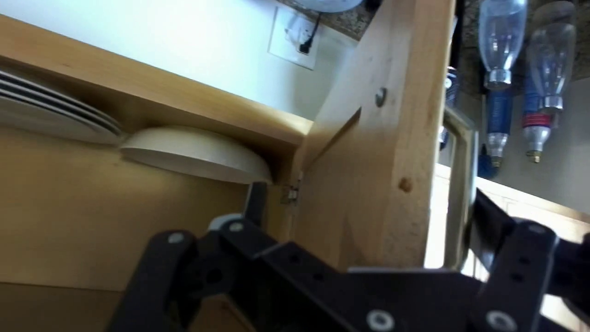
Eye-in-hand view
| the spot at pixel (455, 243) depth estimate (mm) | 142 |
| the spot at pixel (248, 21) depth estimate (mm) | 819 |
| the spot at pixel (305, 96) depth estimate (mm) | 889 |
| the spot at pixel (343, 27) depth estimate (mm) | 934 |
